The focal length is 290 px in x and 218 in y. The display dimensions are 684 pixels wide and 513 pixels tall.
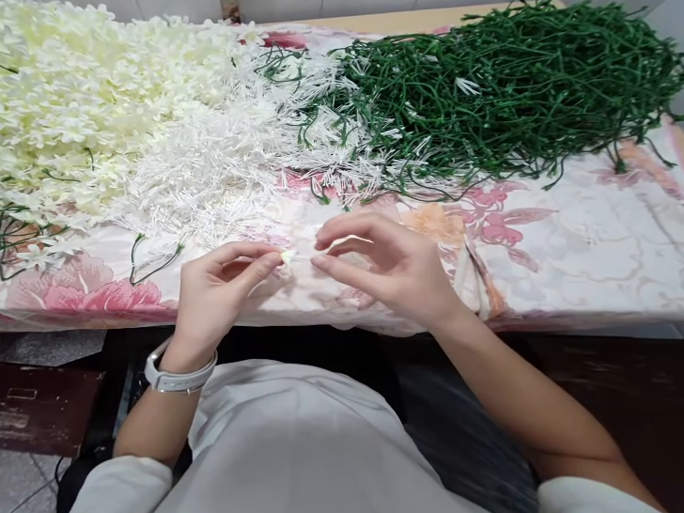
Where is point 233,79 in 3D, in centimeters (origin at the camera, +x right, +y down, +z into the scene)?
(-12.5, -28.1, 31.7)

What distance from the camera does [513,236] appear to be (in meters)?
0.340

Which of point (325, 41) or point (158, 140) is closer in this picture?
point (158, 140)

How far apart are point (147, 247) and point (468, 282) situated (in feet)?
1.009

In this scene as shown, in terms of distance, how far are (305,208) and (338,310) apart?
0.136 m

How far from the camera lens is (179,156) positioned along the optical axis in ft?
0.860

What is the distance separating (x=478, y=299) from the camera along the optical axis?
0.305 m

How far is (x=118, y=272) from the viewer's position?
24.5 cm

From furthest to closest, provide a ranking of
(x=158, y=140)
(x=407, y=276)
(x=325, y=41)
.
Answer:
(x=325, y=41), (x=158, y=140), (x=407, y=276)

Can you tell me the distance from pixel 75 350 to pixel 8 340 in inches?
11.02

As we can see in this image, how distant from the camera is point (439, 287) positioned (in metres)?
0.230

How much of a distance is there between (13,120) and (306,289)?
363mm

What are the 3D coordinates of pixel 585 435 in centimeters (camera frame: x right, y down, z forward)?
(16.6, 17.0, 29.3)

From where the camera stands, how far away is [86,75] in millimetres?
227

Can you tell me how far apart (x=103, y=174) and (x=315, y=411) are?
1.315ft

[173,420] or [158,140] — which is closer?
[173,420]

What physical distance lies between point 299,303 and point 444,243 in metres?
0.156

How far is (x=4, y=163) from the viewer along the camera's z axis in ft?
0.698

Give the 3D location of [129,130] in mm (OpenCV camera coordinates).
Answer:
(-233, -189, 268)

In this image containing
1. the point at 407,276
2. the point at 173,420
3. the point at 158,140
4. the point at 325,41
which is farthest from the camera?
the point at 325,41

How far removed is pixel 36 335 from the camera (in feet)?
2.741

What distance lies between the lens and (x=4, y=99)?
0.192 m
